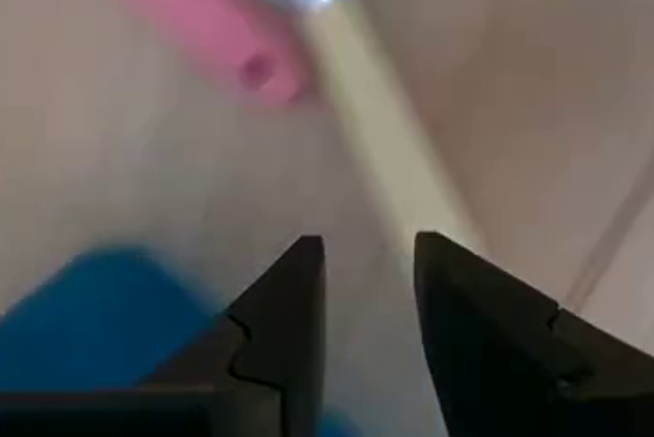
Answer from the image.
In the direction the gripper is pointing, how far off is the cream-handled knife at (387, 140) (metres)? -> 0.040
